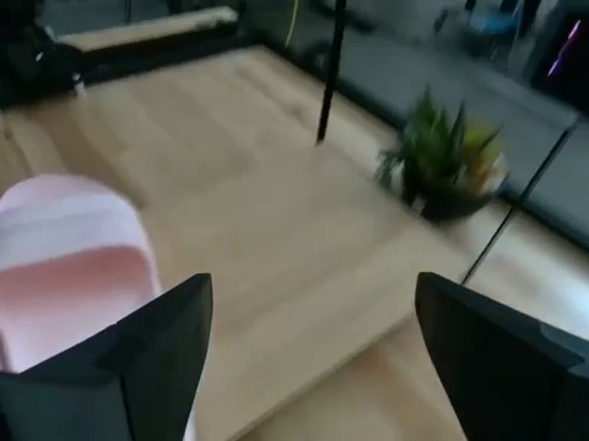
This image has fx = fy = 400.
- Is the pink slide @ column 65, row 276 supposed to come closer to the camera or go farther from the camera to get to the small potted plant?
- farther
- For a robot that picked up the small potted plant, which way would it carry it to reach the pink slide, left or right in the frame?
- left
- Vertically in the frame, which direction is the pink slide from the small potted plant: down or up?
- down
